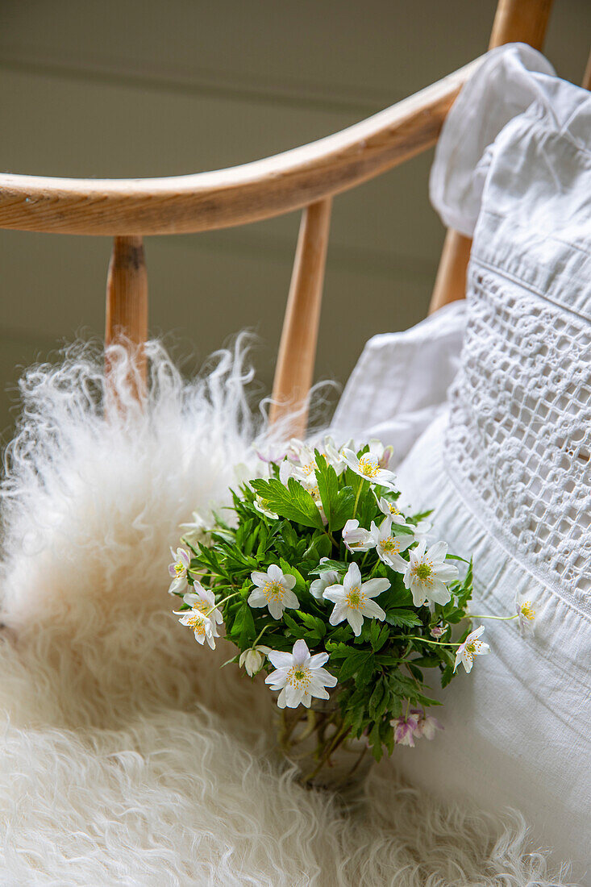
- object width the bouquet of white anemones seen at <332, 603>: 6.2 inches.
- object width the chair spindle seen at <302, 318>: 1.0 inches.
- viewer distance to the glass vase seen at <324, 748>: 22.3 inches.
